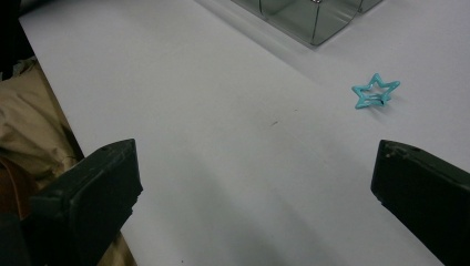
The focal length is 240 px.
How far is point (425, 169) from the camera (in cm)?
6.9
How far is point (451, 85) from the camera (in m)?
0.17
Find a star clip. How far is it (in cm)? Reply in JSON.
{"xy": [373, 99], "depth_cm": 16.7}
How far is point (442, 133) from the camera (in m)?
0.15
